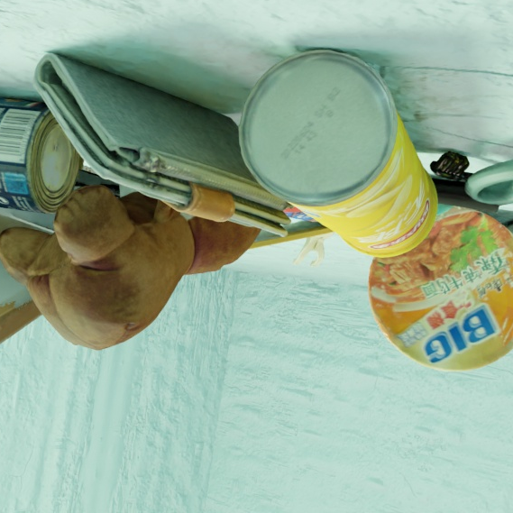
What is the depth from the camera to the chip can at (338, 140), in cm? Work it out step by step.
Edge pixels: (252, 89), (437, 213)
Real size parallel to the image plane: about 12.1 cm
Size in the image = sqrt((437 - 252)^2 + (213 - 89)^2) = 223 px
Focal length: about 830 px
Depth = focal length * real size / size in the image = 830 * 12.1 / 223 = 45.0 cm
